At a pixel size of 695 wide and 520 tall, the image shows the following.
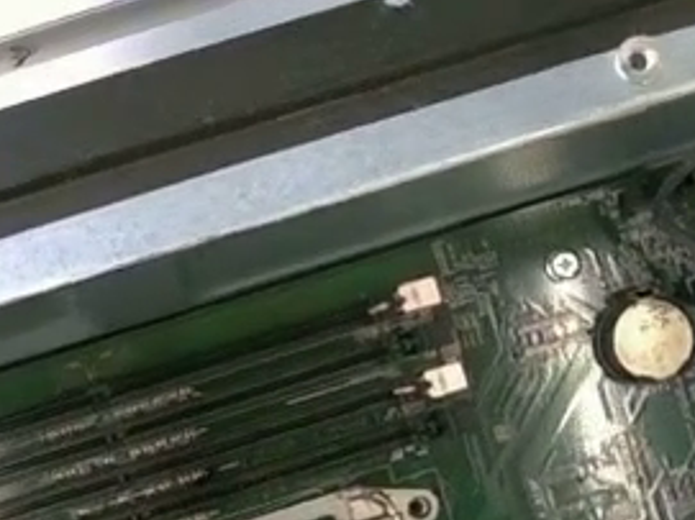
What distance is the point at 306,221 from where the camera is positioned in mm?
109

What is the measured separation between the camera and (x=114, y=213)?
101 millimetres

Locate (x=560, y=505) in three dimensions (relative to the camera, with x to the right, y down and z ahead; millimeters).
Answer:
(52, 61, 253)

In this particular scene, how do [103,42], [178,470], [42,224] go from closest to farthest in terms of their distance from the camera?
[42,224], [178,470], [103,42]

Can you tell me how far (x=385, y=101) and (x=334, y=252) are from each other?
0.455 ft

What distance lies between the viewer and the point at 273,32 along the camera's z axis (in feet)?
0.34

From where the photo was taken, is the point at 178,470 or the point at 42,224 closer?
the point at 42,224

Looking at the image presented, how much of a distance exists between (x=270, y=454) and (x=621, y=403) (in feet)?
0.29

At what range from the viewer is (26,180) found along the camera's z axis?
9.9 cm

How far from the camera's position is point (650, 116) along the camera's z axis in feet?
0.38

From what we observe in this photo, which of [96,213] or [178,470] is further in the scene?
[178,470]

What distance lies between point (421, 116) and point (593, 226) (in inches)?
6.56

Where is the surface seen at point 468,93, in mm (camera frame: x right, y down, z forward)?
(12, -16, 107)

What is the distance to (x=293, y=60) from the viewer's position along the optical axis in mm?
104

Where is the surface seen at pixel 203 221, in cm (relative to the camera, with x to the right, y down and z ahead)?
(-1.4, -0.4, 10.2)

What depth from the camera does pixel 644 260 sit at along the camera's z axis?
0.27 meters

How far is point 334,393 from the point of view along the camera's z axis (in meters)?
0.25

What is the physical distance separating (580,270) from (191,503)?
0.11m

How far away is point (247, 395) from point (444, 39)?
6.00 inches

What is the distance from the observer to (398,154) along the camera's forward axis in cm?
10.6

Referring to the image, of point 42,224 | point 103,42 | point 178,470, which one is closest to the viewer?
point 42,224

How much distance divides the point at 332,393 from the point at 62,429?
0.07 m
